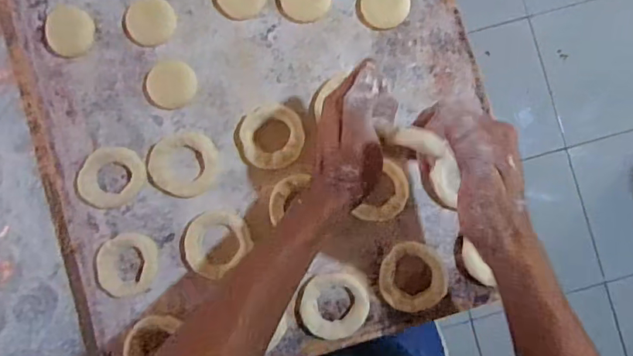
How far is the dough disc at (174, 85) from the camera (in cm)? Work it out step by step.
Endpoints: (144, 85), (197, 85)
True span ≈ 5.2 cm
Span in pixels = 197 − 144 = 53 px
Focal length ≈ 500 px
Depth = focal length × true span ÷ span in pixels = 500 × 5.2 ÷ 53 = 49.1 cm
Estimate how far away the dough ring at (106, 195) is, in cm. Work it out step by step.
Endpoints: (76, 178), (145, 178)
True span ≈ 6.6 cm
Span in pixels = 145 − 76 = 69 px
Depth = focal length × true span ÷ span in pixels = 500 × 6.6 ÷ 69 = 47.8 cm
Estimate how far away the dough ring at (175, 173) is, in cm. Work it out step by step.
Endpoints: (146, 165), (217, 165)
True span ≈ 6.7 cm
Span in pixels = 217 − 146 = 71 px
Depth = focal length × true span ÷ span in pixels = 500 × 6.7 ÷ 71 = 47.2 cm
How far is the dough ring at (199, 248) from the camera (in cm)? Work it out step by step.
Endpoints: (181, 244), (252, 244)
True span ≈ 6.7 cm
Span in pixels = 252 − 181 = 71 px
Depth = focal length × true span ÷ span in pixels = 500 × 6.7 ÷ 71 = 47.2 cm
